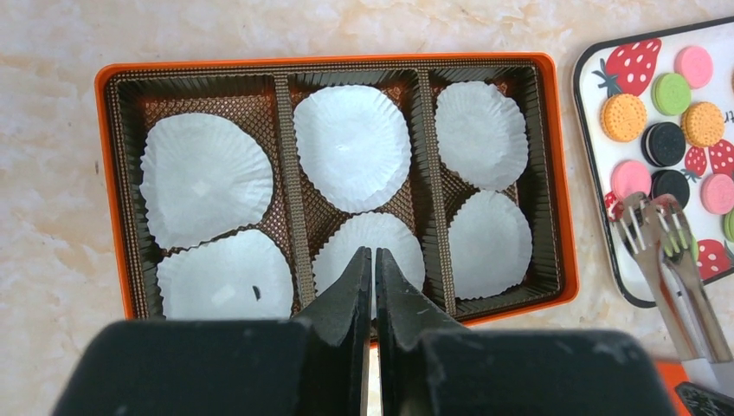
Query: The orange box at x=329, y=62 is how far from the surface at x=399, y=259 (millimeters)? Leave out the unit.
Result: 160
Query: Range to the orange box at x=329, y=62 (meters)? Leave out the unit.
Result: 0.262
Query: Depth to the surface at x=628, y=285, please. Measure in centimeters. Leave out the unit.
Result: 38.1
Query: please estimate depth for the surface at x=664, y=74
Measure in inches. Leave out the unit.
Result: 15.3
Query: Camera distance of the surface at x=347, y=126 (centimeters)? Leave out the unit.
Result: 29.9
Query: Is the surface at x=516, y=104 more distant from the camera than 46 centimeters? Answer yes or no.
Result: No
